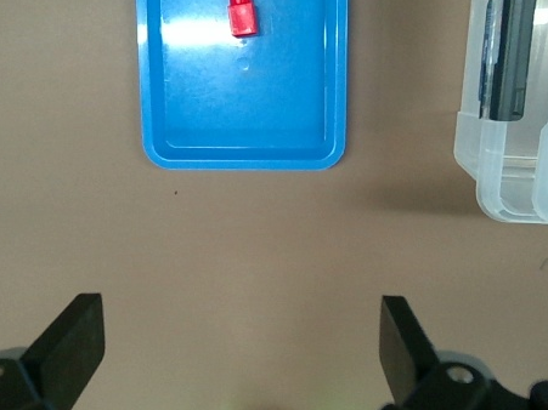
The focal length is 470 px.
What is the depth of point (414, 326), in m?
0.128
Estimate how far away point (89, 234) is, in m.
0.673
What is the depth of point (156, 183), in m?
0.655
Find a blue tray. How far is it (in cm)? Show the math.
Pixel: (227, 101)
Edge pixels: (137, 34), (345, 34)
Apparent size = 345 - 137 = 208 px
Real size ≈ 26.2 cm
Distance from the camera = focal length × real size / apparent size = 470 × 26.2 / 208 = 59.2 cm
